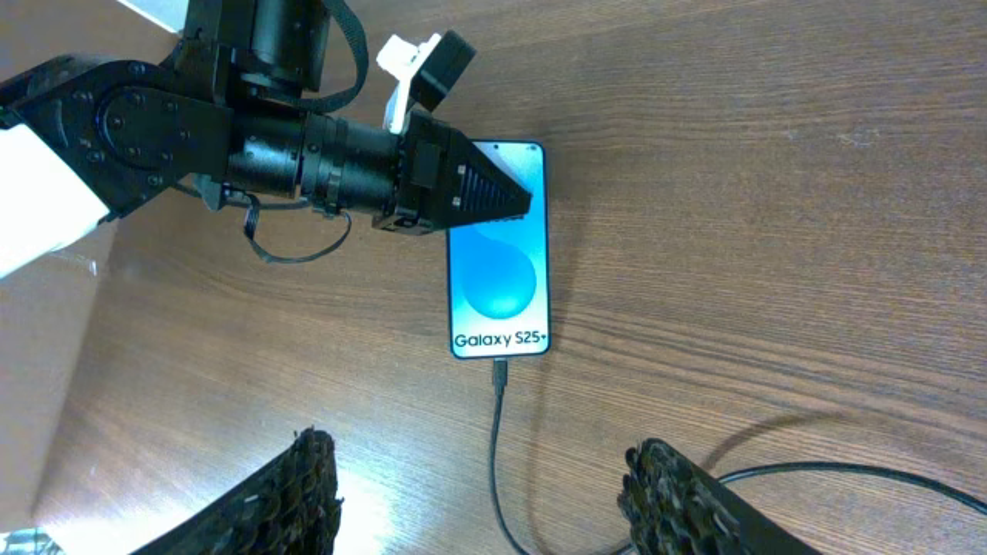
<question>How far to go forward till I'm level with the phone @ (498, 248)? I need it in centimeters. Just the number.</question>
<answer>25.7</answer>
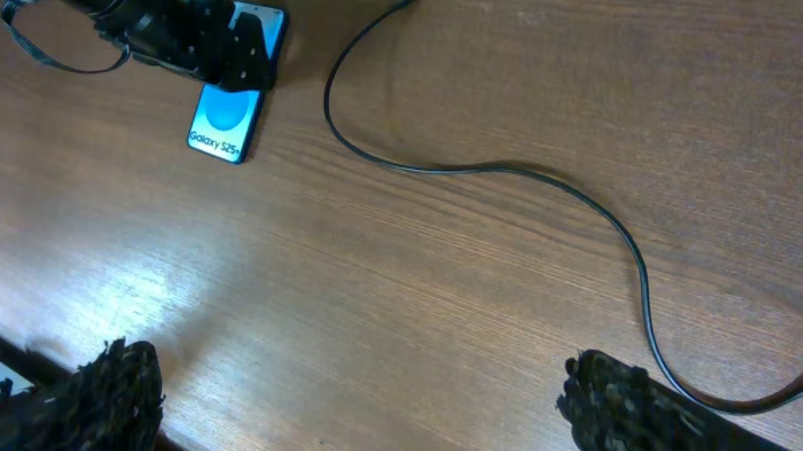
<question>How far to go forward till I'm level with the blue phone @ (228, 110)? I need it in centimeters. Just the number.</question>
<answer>36.1</answer>
